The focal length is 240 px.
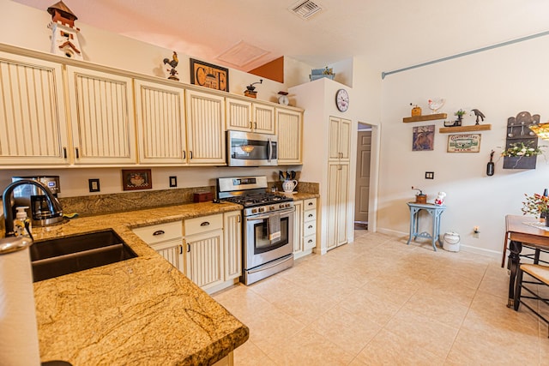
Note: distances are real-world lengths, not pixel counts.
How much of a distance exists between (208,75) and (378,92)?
3216 mm

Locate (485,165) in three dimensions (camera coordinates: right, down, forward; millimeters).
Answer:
(3174, -270, 3559)

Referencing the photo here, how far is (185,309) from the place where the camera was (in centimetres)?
77

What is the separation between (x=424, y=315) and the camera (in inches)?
87.9

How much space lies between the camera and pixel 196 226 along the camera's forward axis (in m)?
2.35

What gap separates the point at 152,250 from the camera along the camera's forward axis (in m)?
1.31

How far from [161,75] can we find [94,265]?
2086mm

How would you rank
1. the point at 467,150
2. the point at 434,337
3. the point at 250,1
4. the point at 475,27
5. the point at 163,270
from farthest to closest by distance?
the point at 467,150, the point at 475,27, the point at 250,1, the point at 434,337, the point at 163,270

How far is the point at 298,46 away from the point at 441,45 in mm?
2075

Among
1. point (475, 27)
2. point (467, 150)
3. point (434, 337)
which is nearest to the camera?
point (434, 337)

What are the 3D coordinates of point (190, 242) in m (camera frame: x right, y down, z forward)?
(-0.82, 0.58, 2.31)

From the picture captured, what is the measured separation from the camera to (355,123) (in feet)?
13.2

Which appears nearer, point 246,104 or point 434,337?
point 434,337

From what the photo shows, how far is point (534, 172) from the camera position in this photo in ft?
10.5

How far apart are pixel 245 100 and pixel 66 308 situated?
2.63m

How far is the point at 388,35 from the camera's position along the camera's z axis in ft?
10.3

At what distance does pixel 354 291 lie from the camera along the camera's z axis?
2.62m

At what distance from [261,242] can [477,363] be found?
2.05 metres

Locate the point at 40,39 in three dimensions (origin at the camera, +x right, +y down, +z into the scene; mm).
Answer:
(-1976, -1218, 2004)

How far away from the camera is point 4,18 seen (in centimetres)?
187

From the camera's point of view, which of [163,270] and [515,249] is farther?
[515,249]

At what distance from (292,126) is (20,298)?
3.39 m

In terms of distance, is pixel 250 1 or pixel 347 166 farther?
pixel 347 166
